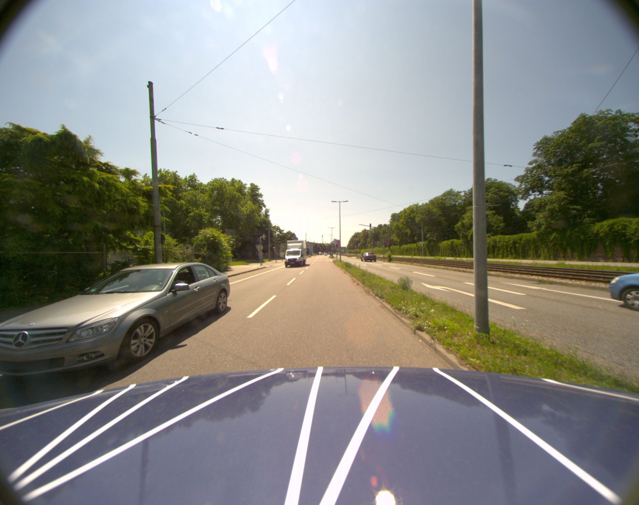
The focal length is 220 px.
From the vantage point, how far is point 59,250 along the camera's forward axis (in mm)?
8464

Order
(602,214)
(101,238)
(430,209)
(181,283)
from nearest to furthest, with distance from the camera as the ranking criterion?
(181,283), (101,238), (602,214), (430,209)

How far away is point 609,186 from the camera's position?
67.2 ft

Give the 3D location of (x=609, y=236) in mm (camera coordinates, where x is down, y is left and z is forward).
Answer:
(-1459, -22718, 17649)

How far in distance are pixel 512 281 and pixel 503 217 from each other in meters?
33.0

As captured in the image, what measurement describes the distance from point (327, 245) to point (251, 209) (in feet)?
79.5

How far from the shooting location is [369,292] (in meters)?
8.34

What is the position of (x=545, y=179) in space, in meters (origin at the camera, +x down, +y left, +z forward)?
(-8.22, -24.38, 24.37)

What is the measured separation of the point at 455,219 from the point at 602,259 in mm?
29683

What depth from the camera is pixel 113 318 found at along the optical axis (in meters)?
3.35

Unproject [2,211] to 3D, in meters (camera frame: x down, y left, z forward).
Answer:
(-1.32, 9.68, 6.82)

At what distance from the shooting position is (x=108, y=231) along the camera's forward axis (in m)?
10.9

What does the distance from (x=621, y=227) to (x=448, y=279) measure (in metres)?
16.8

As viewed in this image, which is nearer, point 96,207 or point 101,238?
point 96,207

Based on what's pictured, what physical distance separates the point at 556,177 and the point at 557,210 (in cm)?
581

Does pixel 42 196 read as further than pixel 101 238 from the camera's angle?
No

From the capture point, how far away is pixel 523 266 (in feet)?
60.2

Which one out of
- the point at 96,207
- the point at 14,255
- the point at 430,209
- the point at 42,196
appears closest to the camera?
the point at 14,255

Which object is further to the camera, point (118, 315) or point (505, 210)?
point (505, 210)

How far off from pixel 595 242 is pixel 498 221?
66.1 feet

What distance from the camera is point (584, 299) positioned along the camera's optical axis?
690 cm

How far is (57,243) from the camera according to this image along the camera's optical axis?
9880 millimetres

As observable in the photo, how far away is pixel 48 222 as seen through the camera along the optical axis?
7658 millimetres
